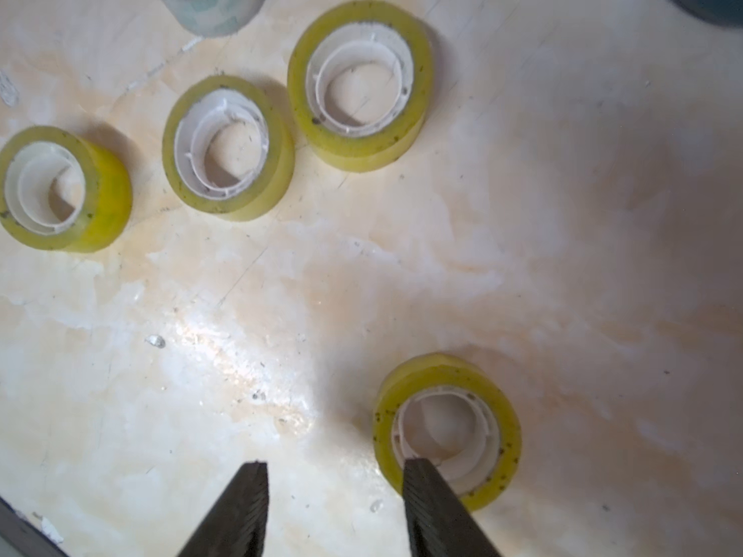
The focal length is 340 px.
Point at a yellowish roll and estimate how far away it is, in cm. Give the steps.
Position in the image: (363, 32)
Edge pixels: (287, 84), (432, 88)
Size in the image = sqrt((432 - 287)**2 + (88 - 84)**2) = 145 px
Actual size ~ 5.0 cm
Distance from the camera = focal length * actual size / size in the image = 340 * 5.0 / 145 = 11.7 cm
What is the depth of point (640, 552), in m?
0.124
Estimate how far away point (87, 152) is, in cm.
13.0
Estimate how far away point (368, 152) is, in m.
0.115
